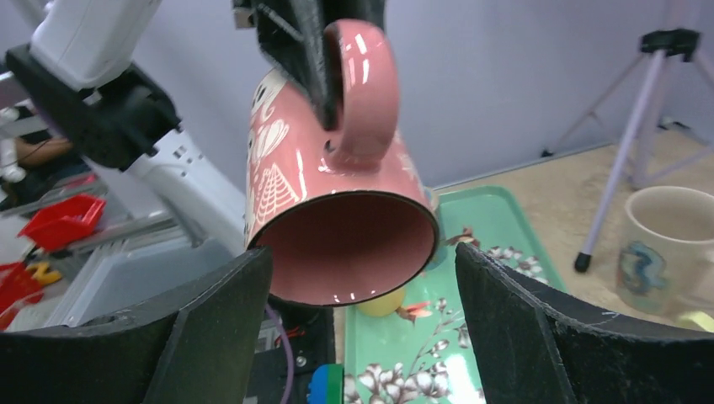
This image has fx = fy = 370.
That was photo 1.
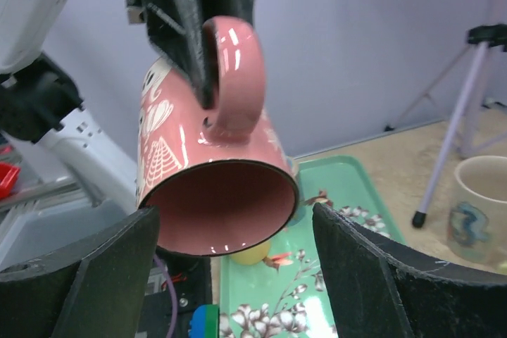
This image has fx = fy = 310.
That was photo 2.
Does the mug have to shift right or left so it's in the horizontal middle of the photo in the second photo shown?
Left.
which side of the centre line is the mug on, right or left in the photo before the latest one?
Right.
